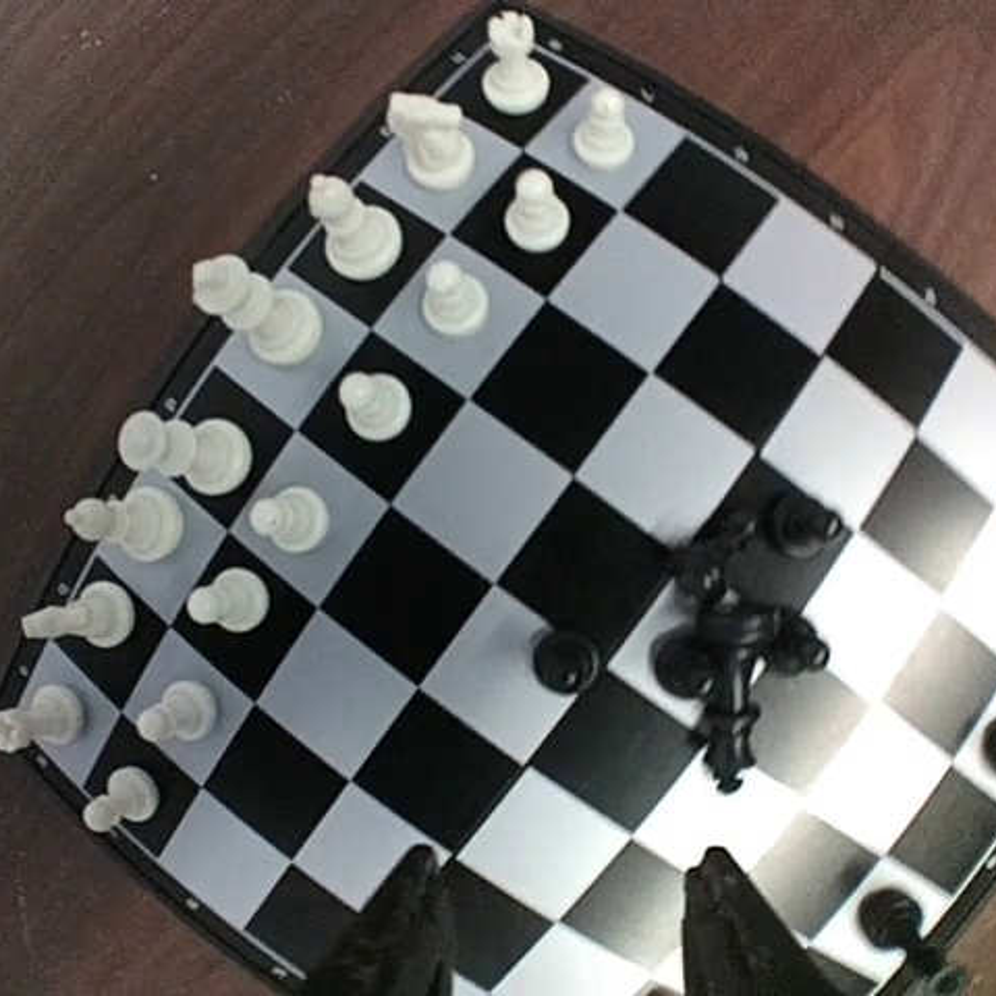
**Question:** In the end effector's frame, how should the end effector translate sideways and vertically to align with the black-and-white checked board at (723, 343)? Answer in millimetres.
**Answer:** right by 38 millimetres and up by 57 millimetres

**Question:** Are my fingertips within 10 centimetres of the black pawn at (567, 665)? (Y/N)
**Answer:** Y

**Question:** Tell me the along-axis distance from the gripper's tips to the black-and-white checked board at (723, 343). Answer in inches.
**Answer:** approximately 4 inches

